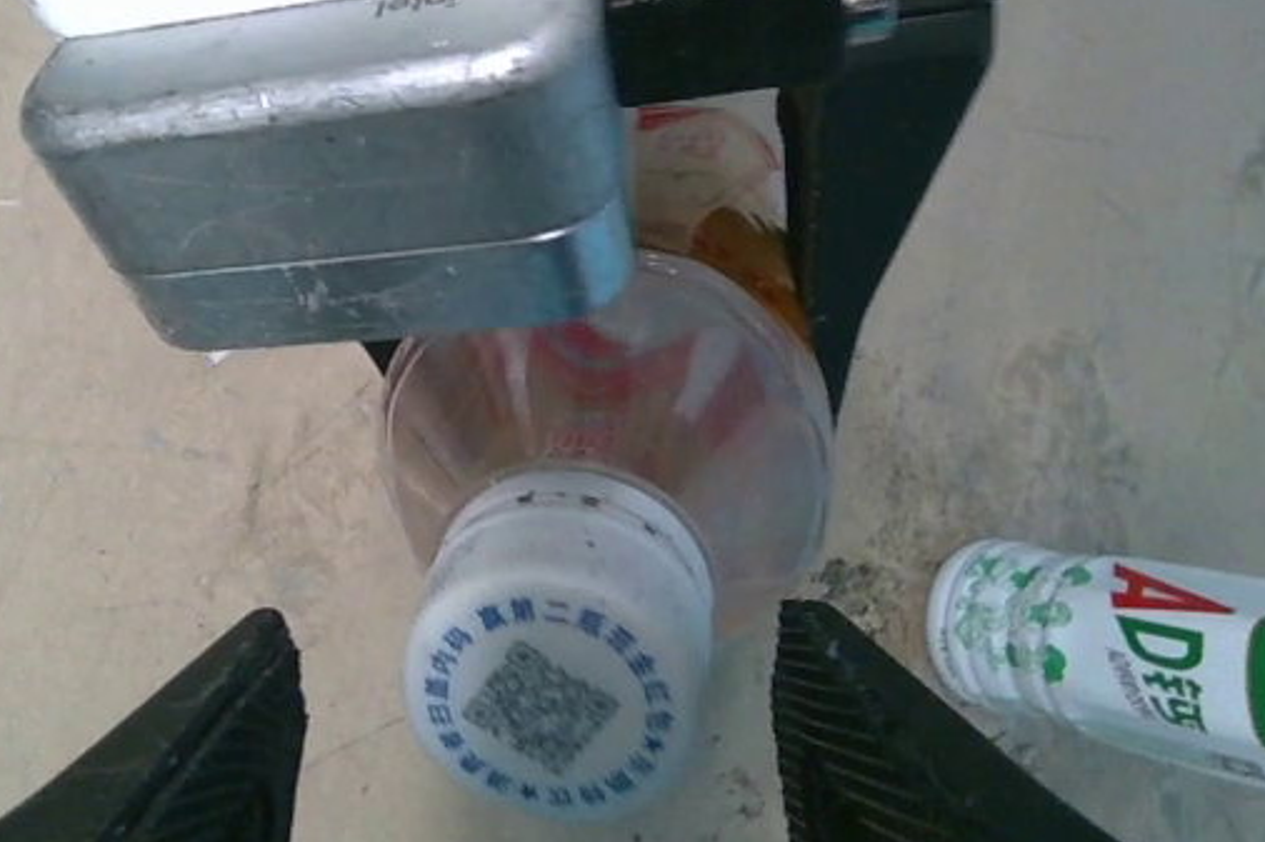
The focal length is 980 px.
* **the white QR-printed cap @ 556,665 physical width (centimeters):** 3
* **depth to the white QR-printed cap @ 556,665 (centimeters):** 9
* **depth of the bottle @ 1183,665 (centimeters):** 30
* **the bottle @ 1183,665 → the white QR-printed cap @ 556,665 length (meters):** 0.30
